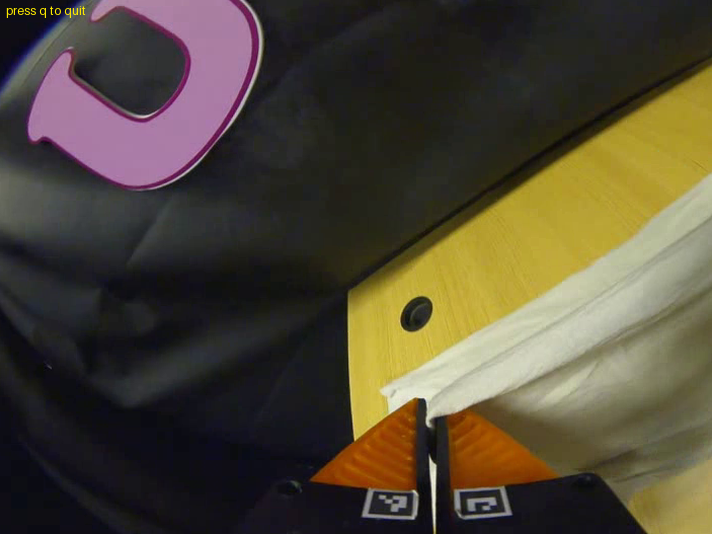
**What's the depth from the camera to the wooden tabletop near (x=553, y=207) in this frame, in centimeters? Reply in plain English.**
32.7 cm, roughly.

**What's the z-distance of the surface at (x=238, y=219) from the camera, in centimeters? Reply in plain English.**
Depth: 39.7 cm.

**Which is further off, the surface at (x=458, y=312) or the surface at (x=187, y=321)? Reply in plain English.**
The surface at (x=187, y=321), it's more distant.

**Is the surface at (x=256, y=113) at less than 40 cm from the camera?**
yes

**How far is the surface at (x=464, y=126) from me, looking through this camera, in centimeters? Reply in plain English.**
29.9 cm, roughly.

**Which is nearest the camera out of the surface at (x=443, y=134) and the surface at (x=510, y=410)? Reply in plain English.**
The surface at (x=510, y=410), by the look of it.

